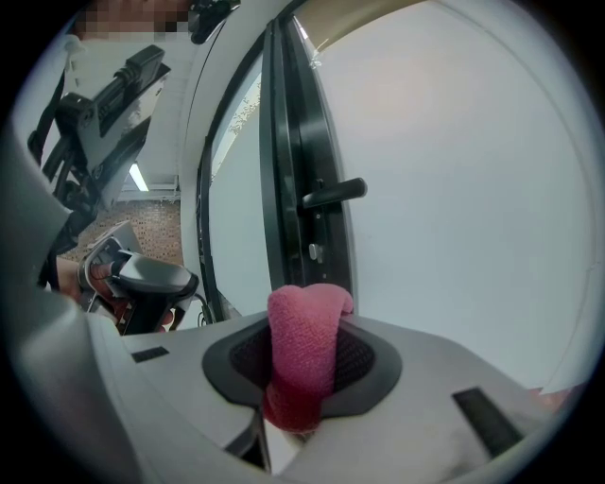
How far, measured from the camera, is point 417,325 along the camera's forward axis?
0.17 meters

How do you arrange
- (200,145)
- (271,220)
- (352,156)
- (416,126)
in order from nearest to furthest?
(416,126) → (352,156) → (271,220) → (200,145)

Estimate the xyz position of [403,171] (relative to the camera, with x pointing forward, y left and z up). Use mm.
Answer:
(171, -142, 92)

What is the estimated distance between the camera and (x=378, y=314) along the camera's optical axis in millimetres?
214

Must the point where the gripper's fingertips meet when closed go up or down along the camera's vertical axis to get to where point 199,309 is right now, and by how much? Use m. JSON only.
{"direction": "down", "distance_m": 0.640}

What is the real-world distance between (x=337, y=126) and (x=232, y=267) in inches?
37.45

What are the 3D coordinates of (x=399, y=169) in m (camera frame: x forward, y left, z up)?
(0.174, -0.138, 0.096)

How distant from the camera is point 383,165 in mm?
189

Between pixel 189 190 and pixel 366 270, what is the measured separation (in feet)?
9.57

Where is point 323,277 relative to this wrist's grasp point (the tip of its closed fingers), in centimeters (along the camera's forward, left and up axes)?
(15.9, -4.5, -2.6)

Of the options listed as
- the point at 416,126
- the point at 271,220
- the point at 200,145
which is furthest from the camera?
the point at 200,145

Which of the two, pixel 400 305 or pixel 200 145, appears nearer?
pixel 400 305

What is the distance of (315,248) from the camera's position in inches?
10.38

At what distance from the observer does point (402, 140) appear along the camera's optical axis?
163 mm

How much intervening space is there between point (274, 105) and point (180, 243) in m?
3.80

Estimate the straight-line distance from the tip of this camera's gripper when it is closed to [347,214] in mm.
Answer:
178

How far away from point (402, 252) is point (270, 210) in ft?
0.85

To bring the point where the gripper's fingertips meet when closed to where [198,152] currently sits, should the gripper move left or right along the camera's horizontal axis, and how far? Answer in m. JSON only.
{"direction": "left", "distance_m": 1.609}

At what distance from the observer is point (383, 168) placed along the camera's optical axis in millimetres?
190

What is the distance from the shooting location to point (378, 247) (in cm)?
21.0

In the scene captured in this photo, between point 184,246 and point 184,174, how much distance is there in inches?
50.86

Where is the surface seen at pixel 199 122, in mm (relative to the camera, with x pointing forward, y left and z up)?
(1229, 1256, 1378)

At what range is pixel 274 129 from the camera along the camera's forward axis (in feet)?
0.98

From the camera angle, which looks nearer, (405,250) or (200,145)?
(405,250)

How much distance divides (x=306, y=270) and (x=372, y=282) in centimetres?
12.2

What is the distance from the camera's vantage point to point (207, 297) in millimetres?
2036
